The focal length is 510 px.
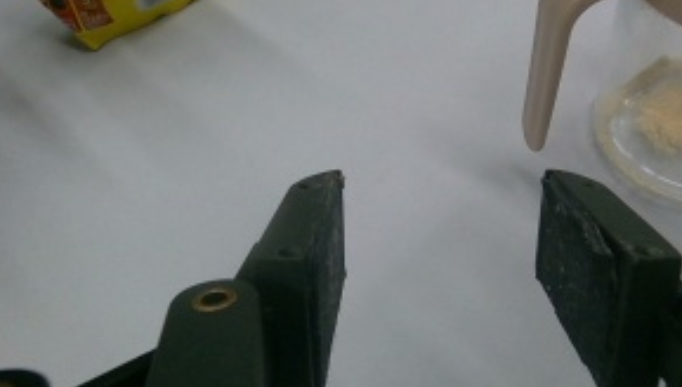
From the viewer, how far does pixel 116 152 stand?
0.271 metres

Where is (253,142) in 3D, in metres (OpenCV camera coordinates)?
(-0.040, -0.024, 0.250)

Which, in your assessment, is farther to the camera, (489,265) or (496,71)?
(496,71)

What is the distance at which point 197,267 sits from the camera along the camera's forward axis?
0.218 metres

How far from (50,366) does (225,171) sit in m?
0.102

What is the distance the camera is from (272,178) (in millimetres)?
235

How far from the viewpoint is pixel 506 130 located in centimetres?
21.7

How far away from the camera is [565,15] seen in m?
0.132

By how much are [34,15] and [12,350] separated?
0.247 metres

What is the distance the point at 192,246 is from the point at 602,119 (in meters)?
0.181

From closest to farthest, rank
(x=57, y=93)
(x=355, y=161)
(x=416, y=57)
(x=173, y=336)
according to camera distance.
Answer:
1. (x=173, y=336)
2. (x=355, y=161)
3. (x=416, y=57)
4. (x=57, y=93)

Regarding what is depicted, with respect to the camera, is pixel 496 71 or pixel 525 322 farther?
pixel 496 71

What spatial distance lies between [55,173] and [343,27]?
0.542 feet

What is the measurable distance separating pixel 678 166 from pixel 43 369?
253 mm

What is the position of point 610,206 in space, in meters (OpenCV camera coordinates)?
(0.045, 0.002, 0.082)

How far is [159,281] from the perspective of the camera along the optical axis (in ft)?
0.720

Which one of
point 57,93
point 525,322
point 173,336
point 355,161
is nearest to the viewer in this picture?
point 173,336

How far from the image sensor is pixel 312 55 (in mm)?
278

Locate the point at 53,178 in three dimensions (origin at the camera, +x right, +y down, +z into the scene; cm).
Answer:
(-14.1, -0.8, 27.2)

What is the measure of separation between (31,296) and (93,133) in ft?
0.298

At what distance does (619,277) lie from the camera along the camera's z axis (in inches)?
2.73

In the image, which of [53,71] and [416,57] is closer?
[416,57]

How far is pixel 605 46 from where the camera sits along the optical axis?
0.757 feet
